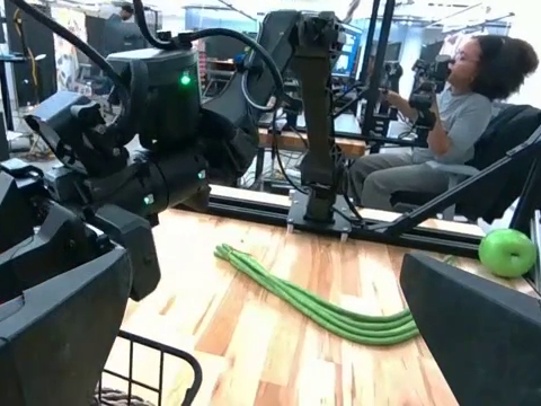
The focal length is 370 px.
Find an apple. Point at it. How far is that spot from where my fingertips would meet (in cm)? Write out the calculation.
Where the fingertips would meet: at (275, 269), depth ~ 11.0 cm
Apple: at (507, 250), depth ~ 59.2 cm
Ahead = object depth - fingertip depth = 59.2 - 11.0 = 48.2 cm
Right of the fingertips ~ 42.7 cm
Down from the fingertips ~ 5.5 cm
Straight-line distance = sqrt(ahead**2 + right**2 + down**2) = sqrt(48.2**2 + 42.7**2 + 5.5**2) = 64.6 cm
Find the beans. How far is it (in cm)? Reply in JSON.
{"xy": [330, 305], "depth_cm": 49.6}
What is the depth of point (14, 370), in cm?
5.9
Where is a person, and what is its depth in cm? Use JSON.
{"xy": [453, 113], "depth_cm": 167.9}
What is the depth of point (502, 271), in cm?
60.7
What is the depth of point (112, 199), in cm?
24.2
